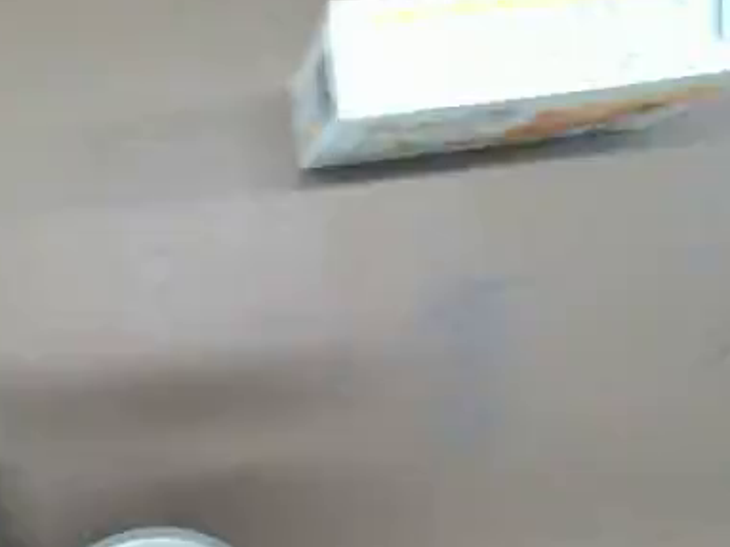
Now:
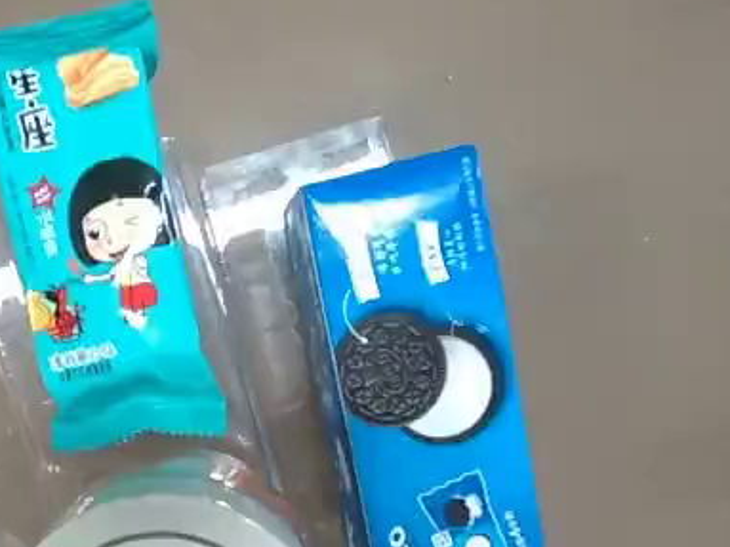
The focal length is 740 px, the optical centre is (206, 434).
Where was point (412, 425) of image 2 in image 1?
out of view
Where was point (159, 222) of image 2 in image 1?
out of view
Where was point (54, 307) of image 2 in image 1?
out of view
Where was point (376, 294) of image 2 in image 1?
out of view
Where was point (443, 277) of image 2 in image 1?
out of view
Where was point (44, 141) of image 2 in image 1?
out of view
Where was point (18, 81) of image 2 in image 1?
out of view
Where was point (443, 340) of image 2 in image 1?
out of view
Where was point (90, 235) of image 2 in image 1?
out of view
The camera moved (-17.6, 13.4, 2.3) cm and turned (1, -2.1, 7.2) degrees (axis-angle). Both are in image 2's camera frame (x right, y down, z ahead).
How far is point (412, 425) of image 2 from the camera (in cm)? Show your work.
Match in image 1: out of view, so can't triangulate
Depth ≈ 25.5 cm
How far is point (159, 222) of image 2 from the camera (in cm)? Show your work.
Match in image 1: out of view, so can't triangulate
Depth ≈ 20.4 cm
